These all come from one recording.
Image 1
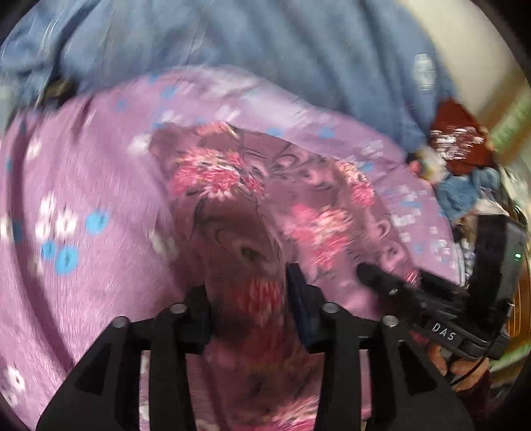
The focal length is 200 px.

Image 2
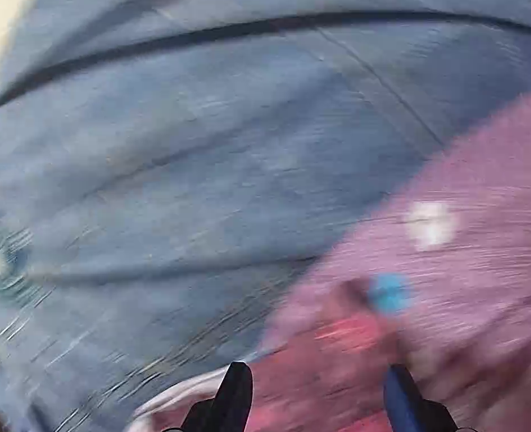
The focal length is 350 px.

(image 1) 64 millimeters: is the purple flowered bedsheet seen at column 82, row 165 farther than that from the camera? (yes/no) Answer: Yes.
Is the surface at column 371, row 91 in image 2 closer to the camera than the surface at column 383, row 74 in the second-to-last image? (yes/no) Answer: Yes.
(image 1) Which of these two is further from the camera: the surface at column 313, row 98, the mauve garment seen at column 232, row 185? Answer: surface at column 313, row 98
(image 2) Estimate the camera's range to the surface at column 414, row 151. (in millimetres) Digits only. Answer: 183
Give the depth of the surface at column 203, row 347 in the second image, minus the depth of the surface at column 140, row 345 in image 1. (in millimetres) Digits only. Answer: 212
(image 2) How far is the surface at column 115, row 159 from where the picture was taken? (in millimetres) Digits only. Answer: 235
